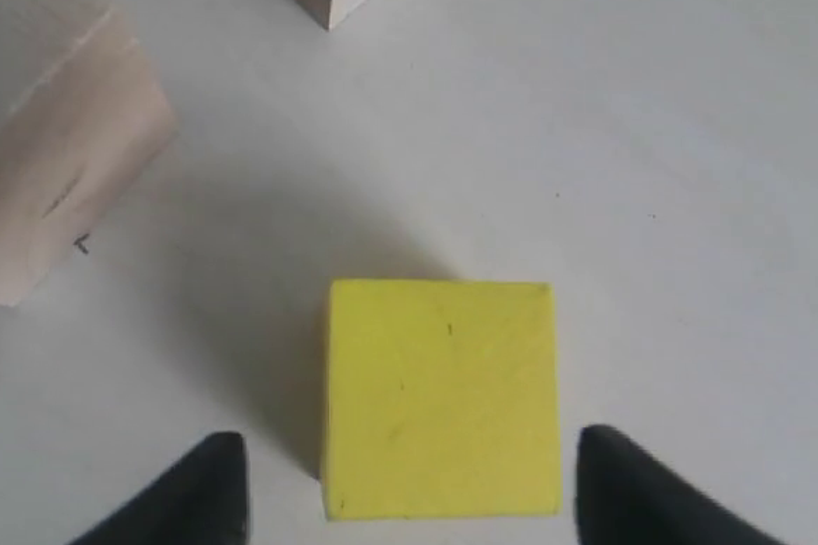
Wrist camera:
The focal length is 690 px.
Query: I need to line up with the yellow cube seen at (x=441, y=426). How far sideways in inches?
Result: 0.3 right
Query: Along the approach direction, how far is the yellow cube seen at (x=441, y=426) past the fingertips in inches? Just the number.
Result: 2.0
